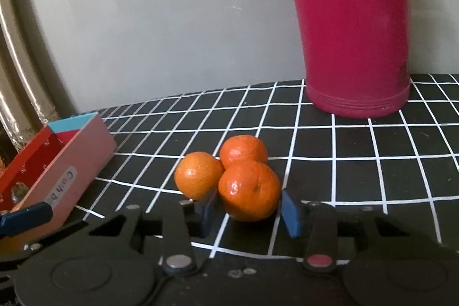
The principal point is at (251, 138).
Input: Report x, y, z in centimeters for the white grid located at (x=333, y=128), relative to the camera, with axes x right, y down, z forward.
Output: 8.4, -0.8, 22.8
